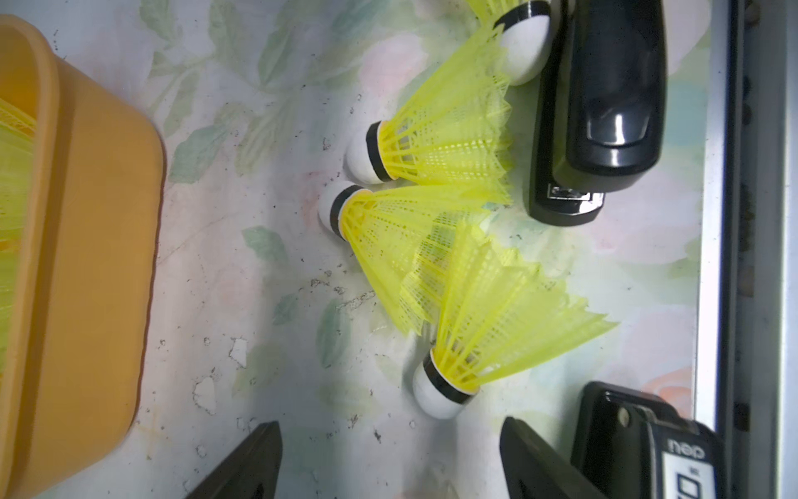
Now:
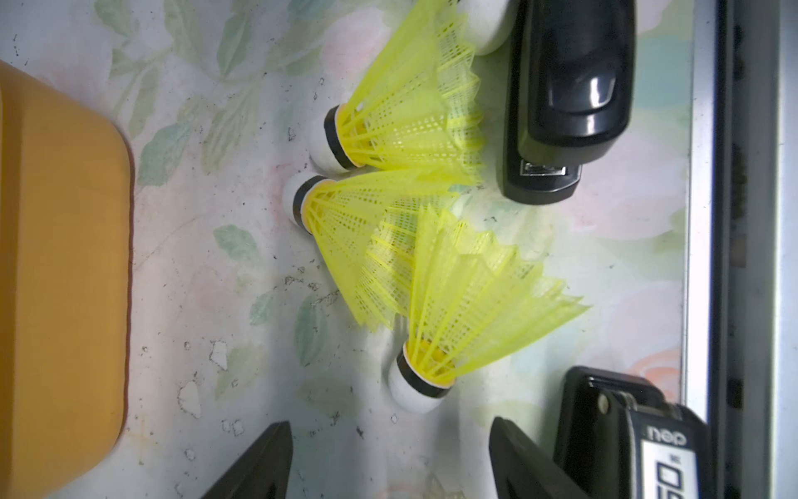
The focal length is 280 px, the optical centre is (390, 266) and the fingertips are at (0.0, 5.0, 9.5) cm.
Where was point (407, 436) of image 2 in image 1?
[425, 442]
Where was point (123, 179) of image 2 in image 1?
[156, 174]
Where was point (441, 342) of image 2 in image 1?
[474, 349]
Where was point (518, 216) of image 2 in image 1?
[542, 236]
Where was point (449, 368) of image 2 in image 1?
[478, 375]
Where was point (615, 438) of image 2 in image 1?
[636, 449]
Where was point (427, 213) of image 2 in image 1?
[469, 227]
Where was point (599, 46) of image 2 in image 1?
[623, 85]
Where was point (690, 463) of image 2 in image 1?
[709, 476]
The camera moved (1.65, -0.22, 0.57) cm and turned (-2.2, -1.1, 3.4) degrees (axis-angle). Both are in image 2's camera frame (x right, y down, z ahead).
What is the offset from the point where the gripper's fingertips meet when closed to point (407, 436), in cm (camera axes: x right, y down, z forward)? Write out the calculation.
Match in image 1: (425, 442)
Lens distortion: small
Corrected for the turn = (425, 442) rotated by (2.2, 1.1, -3.4) degrees = (439, 425)
Shift in x = 439 - 407 = 32 px
Pixels from centre = 439 - 390 = 49 px
Depth = (focal length * move right - pixels from centre * move ahead) / shift = (280 * 1.65 - 49 * 0.57) / 32 = (462 - 27.93) / 32 = 434.07 / 32 = 13.6 cm
Right of the camera: about 0.8 cm
Down from the camera: about 7.7 cm
From the fingertips = (right, down, depth) - fingertips = (0.8, 7.7, 13.6) - (0.0, 5.0, 9.5) = (0.8, 2.7, 4.1) cm
Would closing now pinch that exact spot? no
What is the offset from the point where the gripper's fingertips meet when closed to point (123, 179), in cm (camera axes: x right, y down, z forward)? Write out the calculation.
Match in image 1: (156, 174)
Lens distortion: small
Corrected for the turn = (156, 174) rotated by (2.2, 1.1, -3.4) degrees = (157, 177)
Shift in x = 157 - 123 = 34 px
Pixels from centre = 157 - 390 = -233 px
Depth = (focal length * move right - pixels from centre * move ahead) / shift = (280 * 1.65 - (-233) * 0.57) / 34 = (462 - (-132.81)) / 34 = 594.81 / 34 = 17.5 cm
Right of the camera: about -16.7 cm
Down from the camera: about -5.2 cm
From the fingertips = (right, down, depth) - fingertips = (-16.7, -5.2, 17.5) - (0.0, 5.0, 9.5) = (-16.7, -10.2, 8.0) cm
Would closing now pinch that exact spot? no
